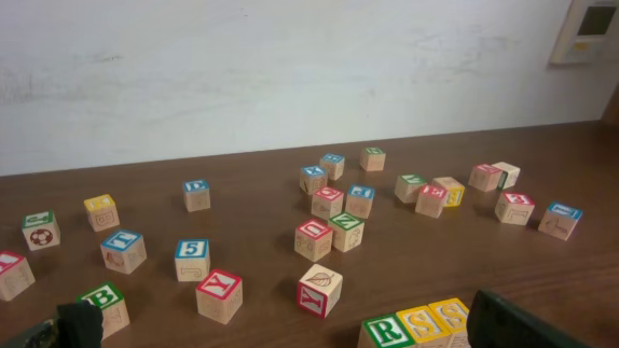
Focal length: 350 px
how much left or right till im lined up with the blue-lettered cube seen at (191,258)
Taken left-right from the claw, the blue-lettered cube seen at (191,258) is located 0.080 metres to the left.
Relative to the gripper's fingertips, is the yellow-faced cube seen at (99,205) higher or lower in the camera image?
The yellow-faced cube seen at (99,205) is higher in the camera image.
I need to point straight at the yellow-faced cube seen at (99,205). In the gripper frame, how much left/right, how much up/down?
The alignment correction needed for the yellow-faced cube seen at (99,205) in the gripper frame is 0.210 metres to the left and 0.124 metres down.
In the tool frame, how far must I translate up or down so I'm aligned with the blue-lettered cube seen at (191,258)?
The TCP, moving up or down in gripper coordinates to center on the blue-lettered cube seen at (191,258), needs to go 0.132 metres down.
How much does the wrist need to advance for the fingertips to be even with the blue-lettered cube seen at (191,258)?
The blue-lettered cube seen at (191,258) lies ahead of the gripper tips, along the gripper axis, by 0.206 metres.
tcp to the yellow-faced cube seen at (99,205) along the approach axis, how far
Only counting the approach direction, the yellow-faced cube seen at (99,205) is forward of the fingertip plane by 0.299 metres.
